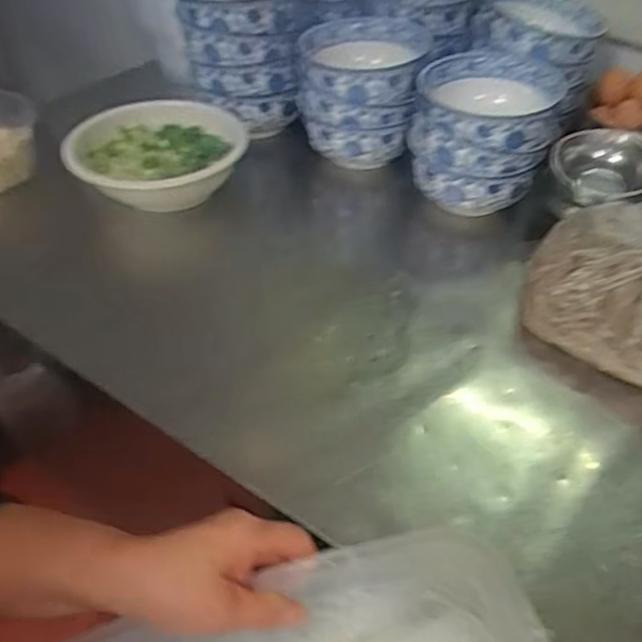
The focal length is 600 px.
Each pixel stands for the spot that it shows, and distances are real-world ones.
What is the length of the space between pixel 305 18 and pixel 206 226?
30.8cm

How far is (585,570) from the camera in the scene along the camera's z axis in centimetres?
44.0

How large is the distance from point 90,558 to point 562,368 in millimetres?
472

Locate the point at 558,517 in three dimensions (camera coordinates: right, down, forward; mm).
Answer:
(203, 168, 479)

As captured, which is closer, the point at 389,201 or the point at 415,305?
the point at 415,305

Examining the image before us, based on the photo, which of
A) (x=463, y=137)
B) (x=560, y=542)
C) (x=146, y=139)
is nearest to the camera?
(x=560, y=542)

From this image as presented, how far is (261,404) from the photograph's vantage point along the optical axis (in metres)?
0.577

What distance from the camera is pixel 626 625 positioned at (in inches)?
16.13

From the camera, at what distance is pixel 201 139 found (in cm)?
85.0

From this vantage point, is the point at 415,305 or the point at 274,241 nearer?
the point at 415,305

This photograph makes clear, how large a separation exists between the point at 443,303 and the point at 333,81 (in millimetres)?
298

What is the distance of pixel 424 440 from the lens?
0.541 meters

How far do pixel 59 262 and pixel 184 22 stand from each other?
34.0 centimetres

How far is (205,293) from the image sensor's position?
82.5cm

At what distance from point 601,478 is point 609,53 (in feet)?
1.882

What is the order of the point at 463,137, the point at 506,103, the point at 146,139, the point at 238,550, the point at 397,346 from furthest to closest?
the point at 146,139 > the point at 506,103 > the point at 463,137 > the point at 397,346 > the point at 238,550

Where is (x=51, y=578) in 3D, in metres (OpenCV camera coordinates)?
(-0.139, 0.135, 0.317)

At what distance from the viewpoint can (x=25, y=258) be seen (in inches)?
32.33

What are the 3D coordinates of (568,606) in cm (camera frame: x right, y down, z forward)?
(19.0, 21.9, 42.0)

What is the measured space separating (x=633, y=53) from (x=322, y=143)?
0.423m

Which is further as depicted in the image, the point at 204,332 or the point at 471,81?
the point at 471,81

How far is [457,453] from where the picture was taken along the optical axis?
533 millimetres

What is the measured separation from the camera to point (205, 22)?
80.9 centimetres
